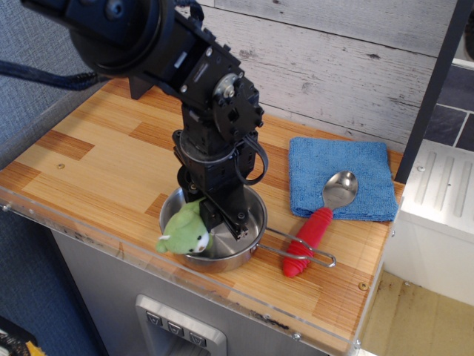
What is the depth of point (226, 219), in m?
0.351
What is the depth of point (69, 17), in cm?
15.2
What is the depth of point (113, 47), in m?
0.174
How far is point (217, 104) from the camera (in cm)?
24.8
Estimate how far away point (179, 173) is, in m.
0.373
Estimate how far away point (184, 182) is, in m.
0.373
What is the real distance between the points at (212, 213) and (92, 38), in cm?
19.6
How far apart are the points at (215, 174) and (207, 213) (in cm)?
3.9
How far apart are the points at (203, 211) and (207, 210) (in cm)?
1.0
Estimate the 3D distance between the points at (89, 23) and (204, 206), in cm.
21.2
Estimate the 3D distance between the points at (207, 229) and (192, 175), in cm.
5.7
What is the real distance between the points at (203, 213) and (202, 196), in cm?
4.4
